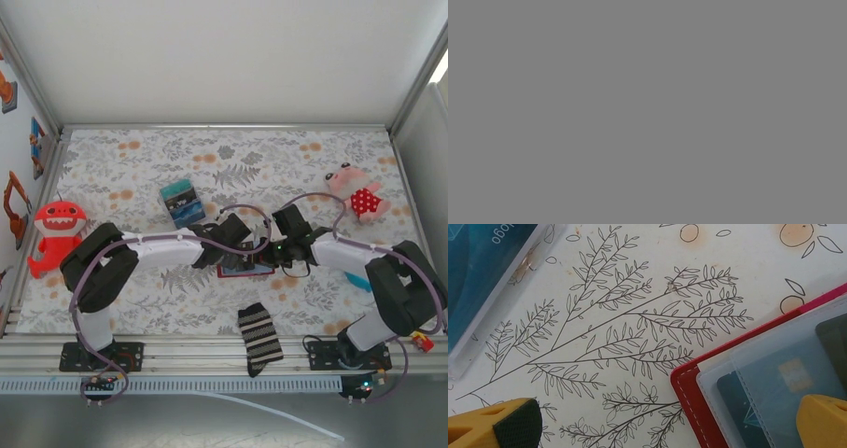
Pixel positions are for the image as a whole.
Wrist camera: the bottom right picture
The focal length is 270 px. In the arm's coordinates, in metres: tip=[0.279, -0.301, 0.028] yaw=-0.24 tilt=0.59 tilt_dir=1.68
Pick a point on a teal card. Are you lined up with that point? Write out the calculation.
Teal card: at (482, 249)
Going straight down, the gripper lands at: (678, 399)
Error right in the picture ≈ -0.084 m
Error up in the picture ≈ 0.067 m
Picture right, in the arm's axes = (cos(yaw), sin(yaw)) = (cos(-0.24), sin(-0.24)) = (0.971, -0.238)
Picture up, in the arm's axes = (-sin(yaw), cos(yaw)) = (0.238, 0.971)
Move = error right * picture right + error up * picture up = -0.084 * (0.971, -0.238) + 0.067 * (0.238, 0.971) = (-0.066, 0.085) m
Target = tip + move = (0.279, -0.301) + (-0.066, 0.085) = (0.213, -0.216) m
Distance to move = sqrt((-0.066)^2 + 0.085^2) = 0.108 m
Lined up (within 0.02 m)? 0.108 >= 0.02, so no
